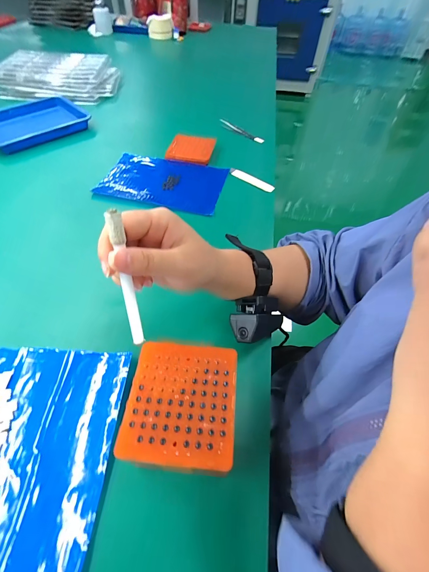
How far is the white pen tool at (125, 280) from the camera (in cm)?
19.6
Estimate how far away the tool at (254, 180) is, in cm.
52.6
